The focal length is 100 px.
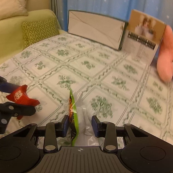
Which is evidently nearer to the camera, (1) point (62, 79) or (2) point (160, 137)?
(2) point (160, 137)

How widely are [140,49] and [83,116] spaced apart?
338mm

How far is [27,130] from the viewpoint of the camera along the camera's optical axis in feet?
0.238

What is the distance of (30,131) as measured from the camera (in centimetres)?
6.8

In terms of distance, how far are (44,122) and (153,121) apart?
8.37 inches

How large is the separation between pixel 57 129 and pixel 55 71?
7.32 inches

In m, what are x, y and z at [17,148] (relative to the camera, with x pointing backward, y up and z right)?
(-0.044, -0.038, -0.042)

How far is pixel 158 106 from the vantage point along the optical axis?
20.2 cm

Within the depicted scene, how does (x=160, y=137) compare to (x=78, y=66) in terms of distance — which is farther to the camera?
(x=78, y=66)

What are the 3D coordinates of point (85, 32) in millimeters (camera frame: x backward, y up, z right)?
(-406, 235, 0)

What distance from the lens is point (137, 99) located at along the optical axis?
0.211 metres

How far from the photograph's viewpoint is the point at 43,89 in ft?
0.673

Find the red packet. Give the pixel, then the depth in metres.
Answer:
[20,96], 0.135 metres

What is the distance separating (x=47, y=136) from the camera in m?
0.066

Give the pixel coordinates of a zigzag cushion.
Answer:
(39,31)

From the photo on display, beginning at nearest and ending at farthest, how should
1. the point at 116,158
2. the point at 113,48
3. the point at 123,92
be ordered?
1. the point at 116,158
2. the point at 123,92
3. the point at 113,48

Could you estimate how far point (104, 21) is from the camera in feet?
1.094

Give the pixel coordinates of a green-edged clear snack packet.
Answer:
(74, 115)

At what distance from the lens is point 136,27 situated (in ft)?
0.956

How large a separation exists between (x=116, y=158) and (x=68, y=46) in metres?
0.369
